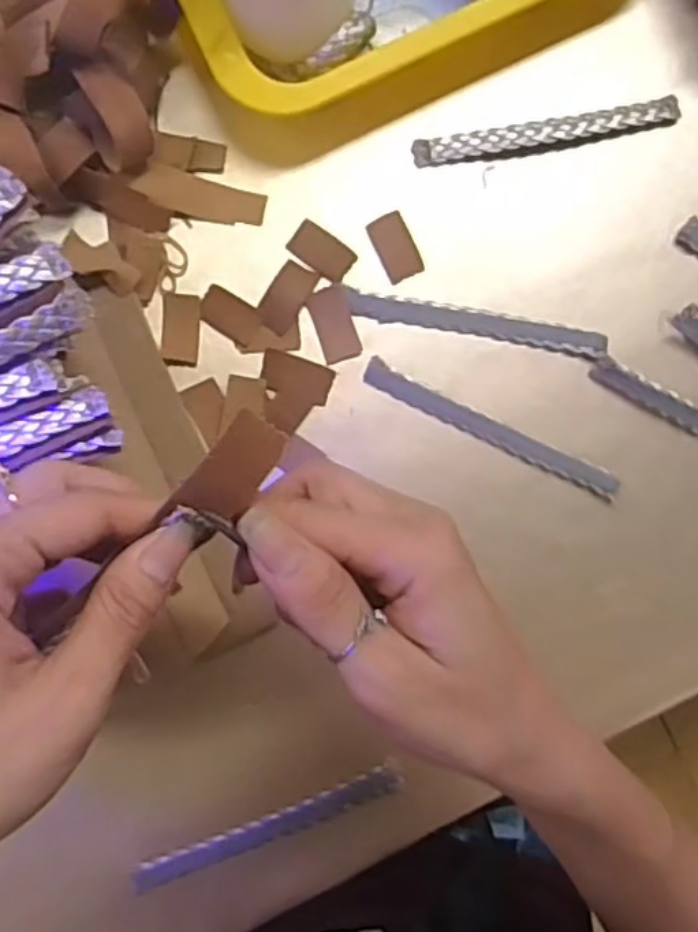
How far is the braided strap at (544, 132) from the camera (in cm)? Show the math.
Edges: (412, 157), (680, 111)
Physical size ~ 14.1 cm
Apparent size = sqrt((680 - 412)**2 + (157 - 111)**2) = 272 px
Focal length ~ 810 px
Distance = focal length * physical size / apparent size = 810 * 14.1 / 272 = 42.0 cm
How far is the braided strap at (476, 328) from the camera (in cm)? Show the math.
Edges: (347, 302), (608, 346)
Physical size ~ 13.6 cm
Apparent size = sqrt((608 - 347)**2 + (346 - 302)**2) = 265 px
Distance = focal length * physical size / apparent size = 810 * 13.6 / 265 = 41.6 cm
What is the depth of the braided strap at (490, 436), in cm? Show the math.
Edges: (365, 367), (617, 492)
Physical size ~ 14.5 cm
Apparent size = sqrt((617 - 365)**2 + (492 - 367)**2) = 281 px
Distance = focal length * physical size / apparent size = 810 * 14.5 / 281 = 41.8 cm
